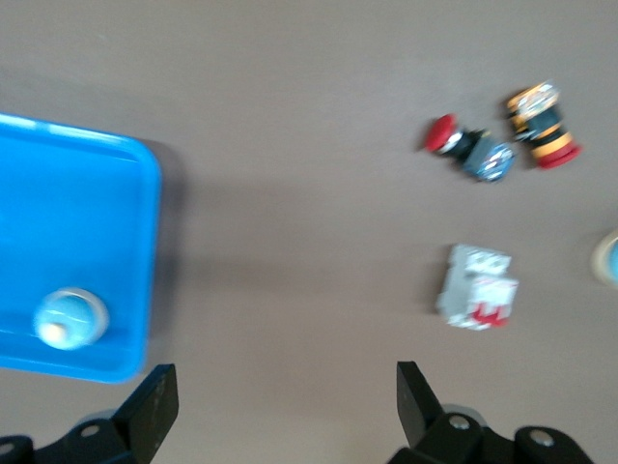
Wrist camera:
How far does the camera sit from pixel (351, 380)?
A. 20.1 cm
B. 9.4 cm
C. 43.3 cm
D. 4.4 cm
C
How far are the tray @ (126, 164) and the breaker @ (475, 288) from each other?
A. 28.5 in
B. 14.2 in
B
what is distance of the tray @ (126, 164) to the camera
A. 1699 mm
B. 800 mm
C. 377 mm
C
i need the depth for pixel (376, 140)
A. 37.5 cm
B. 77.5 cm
A
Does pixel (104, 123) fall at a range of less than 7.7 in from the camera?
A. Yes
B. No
B
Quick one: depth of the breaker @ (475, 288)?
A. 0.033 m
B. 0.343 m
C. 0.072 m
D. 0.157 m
B
